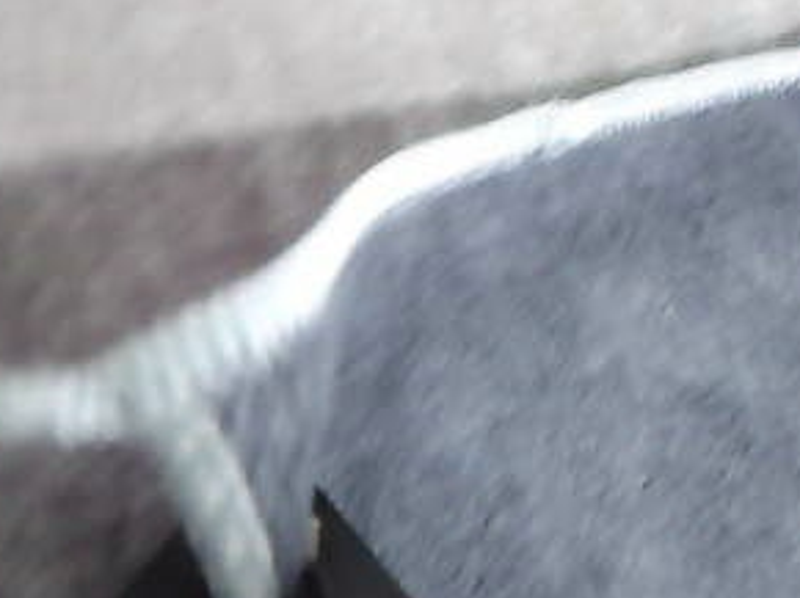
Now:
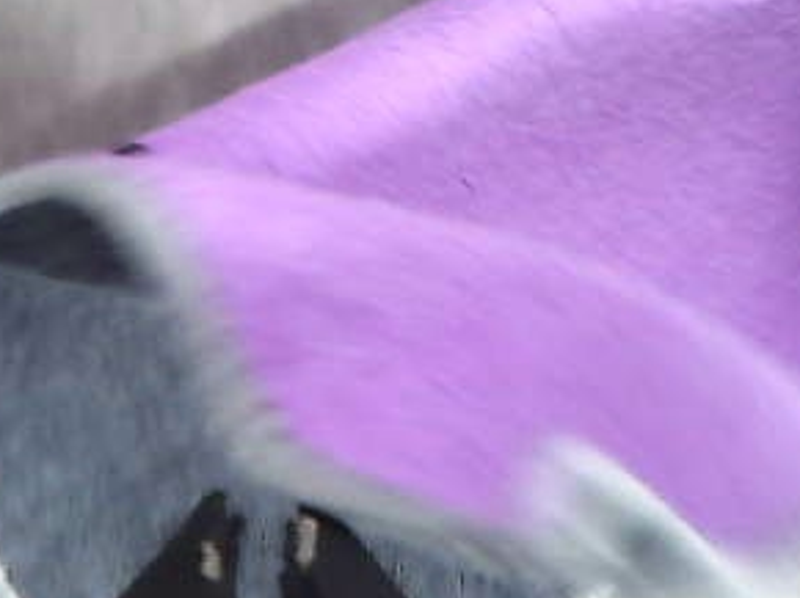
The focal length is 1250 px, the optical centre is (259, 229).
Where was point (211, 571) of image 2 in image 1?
on the gripper
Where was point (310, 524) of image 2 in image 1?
on the gripper
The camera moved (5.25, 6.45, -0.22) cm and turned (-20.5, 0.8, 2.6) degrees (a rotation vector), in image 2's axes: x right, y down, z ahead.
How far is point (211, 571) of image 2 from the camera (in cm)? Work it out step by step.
In image 1: it moves with the camera, so can't triangulate
Estimated depth ≈ 10.4 cm
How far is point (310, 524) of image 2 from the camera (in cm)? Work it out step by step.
In image 1: it moves with the camera, so can't triangulate
Estimated depth ≈ 11.5 cm
